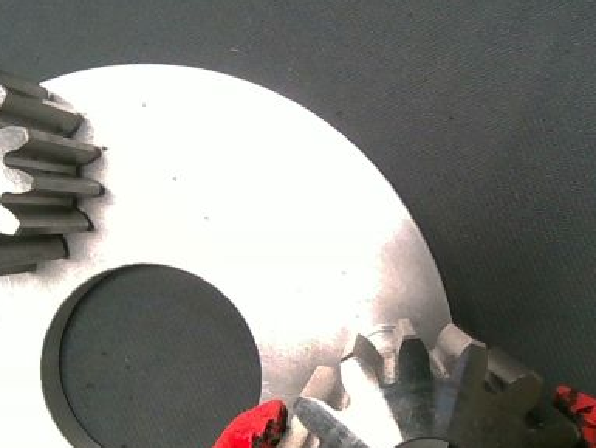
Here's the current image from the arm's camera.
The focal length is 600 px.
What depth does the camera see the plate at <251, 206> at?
13.2 cm.
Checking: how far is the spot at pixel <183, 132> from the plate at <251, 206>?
2.2 cm.
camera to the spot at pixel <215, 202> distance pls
13.3 cm.
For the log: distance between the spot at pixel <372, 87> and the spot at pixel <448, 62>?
1.8 cm.
